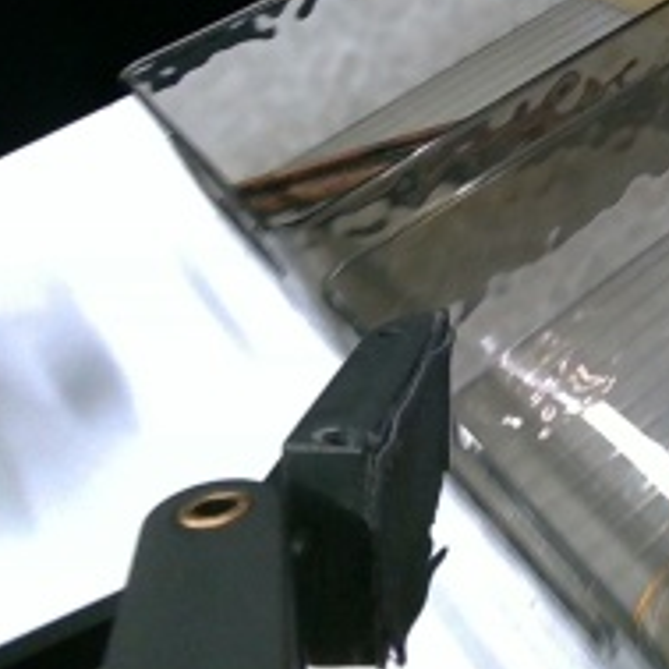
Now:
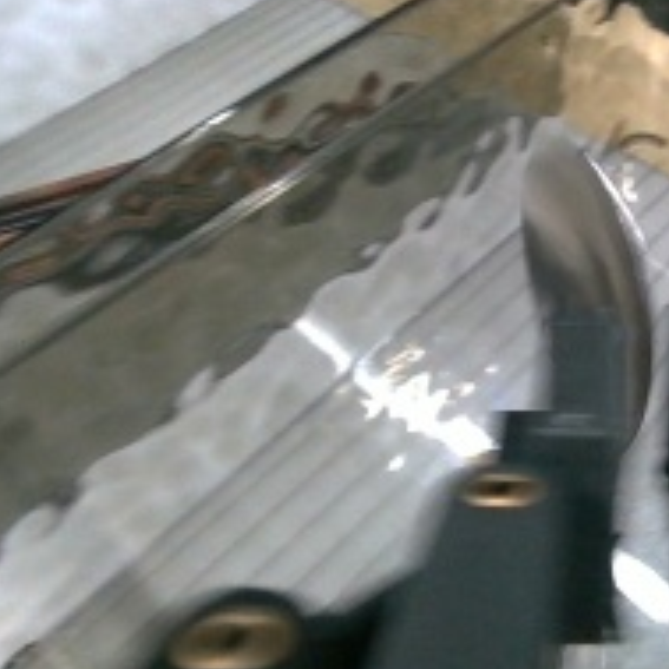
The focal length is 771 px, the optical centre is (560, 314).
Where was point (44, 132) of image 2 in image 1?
[404, 101]
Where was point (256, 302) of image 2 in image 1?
[589, 188]
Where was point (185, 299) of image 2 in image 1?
[554, 173]
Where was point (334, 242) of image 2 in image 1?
[641, 151]
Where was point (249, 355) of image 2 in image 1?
[577, 229]
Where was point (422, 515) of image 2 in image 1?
out of view
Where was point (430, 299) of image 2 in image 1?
out of view
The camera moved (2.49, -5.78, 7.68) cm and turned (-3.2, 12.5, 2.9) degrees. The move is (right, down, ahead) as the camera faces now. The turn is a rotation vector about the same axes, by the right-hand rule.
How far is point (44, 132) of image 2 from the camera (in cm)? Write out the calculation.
In image 1: (404, 101)
Lens distortion: small
Without the rotation = (404, 101) rotated by (3.2, -12.5, -2.9) degrees = (200, 49)
Shift in x = 200 − 44 = 156 px
Pixels from centre = 200 − 560 = -360 px
Depth = (focal length × move right − pixels from centre × move ahead) / shift = (771 × 2.49 − (-360) × 7.68) / 156 = (1919.79 − (-2764.8)) / 156 = 4684.59 / 156 = 30.0 cm
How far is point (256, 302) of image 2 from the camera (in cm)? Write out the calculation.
In image 1: (589, 188)
Lens distortion: small
Without the rotation = (589, 188) rotated by (3.2, -12.5, -2.9) degrees = (411, 144)
Shift in y = 144 − 302 = -158 px
Pixels from centre = 144 − 314 = -170 px
Depth = (focal length × move down − pixels from centre × move ahead) / shift = (771 × (-5.78) − (-170) × 7.68) / (-158) = (-4456.38 − (-1305.6)) / (-158) = -3150.78 / (-158) = 19.9 cm
